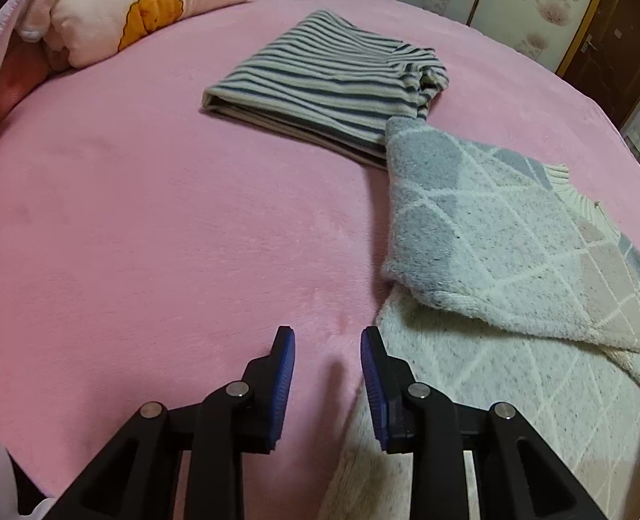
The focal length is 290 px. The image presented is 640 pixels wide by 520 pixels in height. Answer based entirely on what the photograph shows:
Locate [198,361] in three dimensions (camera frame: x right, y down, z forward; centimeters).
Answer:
(-6.3, 5.2, 13.4)

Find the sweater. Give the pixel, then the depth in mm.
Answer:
[512, 250], 167 mm

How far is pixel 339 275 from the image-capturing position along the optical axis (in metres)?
0.174

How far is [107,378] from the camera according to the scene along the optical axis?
119 millimetres

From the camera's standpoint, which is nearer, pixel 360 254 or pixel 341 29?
pixel 360 254

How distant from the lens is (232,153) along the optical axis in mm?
218

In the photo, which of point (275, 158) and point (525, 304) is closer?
point (525, 304)

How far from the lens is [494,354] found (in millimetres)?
148

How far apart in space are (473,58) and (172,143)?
0.698 metres

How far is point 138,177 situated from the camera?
0.194m

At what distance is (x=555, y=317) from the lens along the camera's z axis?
5.97 inches

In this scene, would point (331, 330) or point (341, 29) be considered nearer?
point (331, 330)

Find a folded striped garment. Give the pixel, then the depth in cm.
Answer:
(325, 82), 24.7 cm

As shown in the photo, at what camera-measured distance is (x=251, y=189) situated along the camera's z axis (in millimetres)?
201

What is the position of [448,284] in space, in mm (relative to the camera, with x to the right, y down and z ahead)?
(67, 13, 140)

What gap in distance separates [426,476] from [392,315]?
112mm

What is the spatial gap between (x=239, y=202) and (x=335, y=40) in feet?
0.985

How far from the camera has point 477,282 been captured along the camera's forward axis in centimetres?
14.6

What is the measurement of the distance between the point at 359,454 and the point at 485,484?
7.5cm
